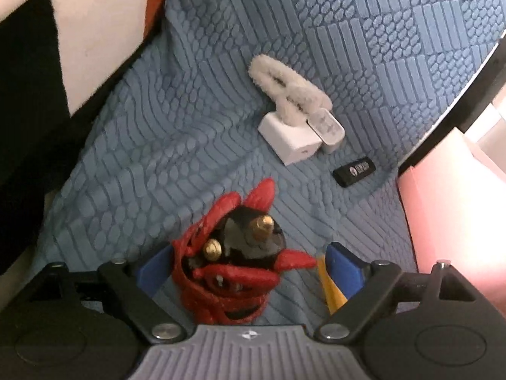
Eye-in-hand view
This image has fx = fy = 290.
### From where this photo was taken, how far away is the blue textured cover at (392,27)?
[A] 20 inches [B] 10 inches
[B] 10 inches

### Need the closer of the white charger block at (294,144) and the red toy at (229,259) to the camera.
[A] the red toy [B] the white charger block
[A] the red toy

